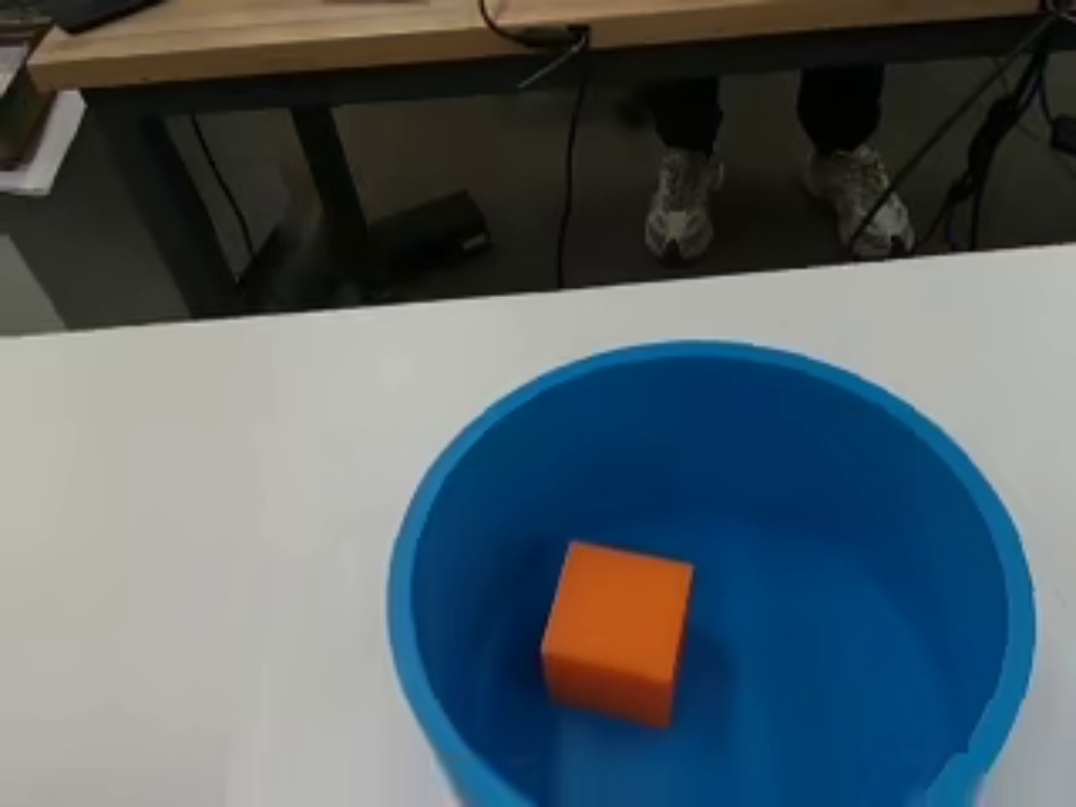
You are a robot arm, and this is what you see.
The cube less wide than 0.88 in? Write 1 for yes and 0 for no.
0
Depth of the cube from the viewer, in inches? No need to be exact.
Approx. 13 in.
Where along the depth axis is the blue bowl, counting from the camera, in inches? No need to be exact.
Approx. 14 in.
